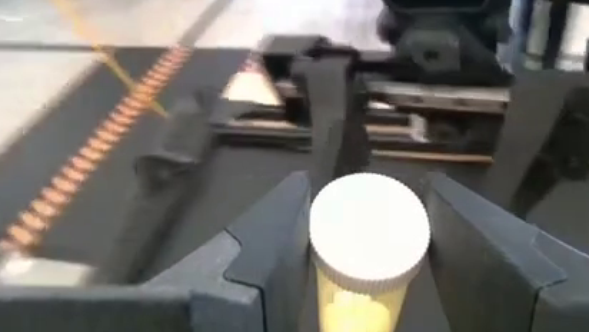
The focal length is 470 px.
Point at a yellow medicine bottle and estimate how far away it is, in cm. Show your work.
Position in the image: (369, 216)
Edges: (316, 269), (418, 269)
Apparent size = 418 − 316 = 102 px
Actual size ≈ 2.1 cm
Depth = focal length × actual size ÷ apparent size = 470 × 2.1 ÷ 102 = 9.7 cm
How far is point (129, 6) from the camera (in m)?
3.260
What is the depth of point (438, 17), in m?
0.209
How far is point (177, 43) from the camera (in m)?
2.726
